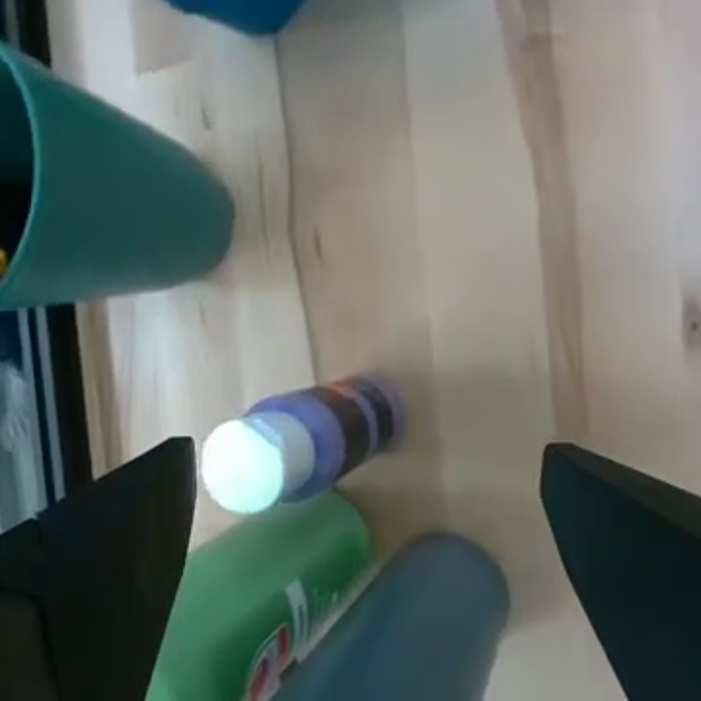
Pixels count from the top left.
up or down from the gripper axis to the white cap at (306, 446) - down
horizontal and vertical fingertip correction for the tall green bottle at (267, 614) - 2.4 centimeters to the left, then 8.1 centimeters down
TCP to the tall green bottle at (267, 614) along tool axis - 5.4 centimeters
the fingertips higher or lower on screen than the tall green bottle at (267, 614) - higher
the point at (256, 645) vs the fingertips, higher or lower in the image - lower
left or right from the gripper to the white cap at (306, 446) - left
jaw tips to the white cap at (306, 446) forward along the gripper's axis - 6.7 centimeters
